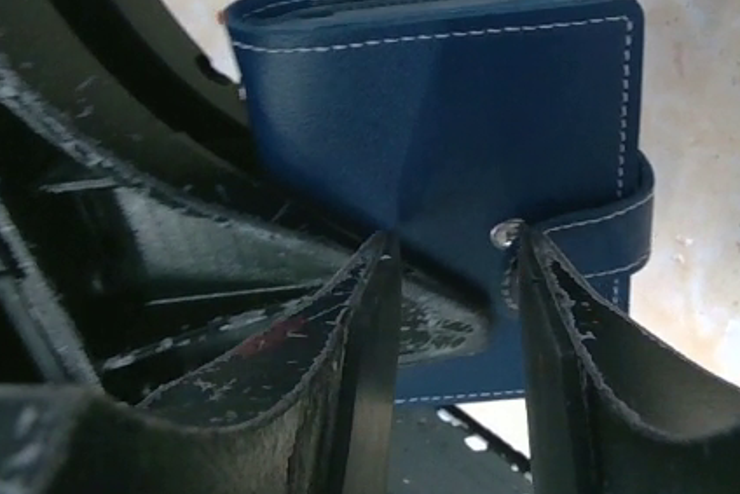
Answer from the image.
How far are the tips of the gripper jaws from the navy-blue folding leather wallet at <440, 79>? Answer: The separation between the fingertips and the navy-blue folding leather wallet at <440, 79> measures 3 cm.
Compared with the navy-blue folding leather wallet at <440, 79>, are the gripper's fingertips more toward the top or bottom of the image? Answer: The gripper's fingertips are closer to the bottom edge than the navy-blue folding leather wallet at <440, 79>.
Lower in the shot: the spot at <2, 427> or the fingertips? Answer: The spot at <2, 427> is lower in the shot.
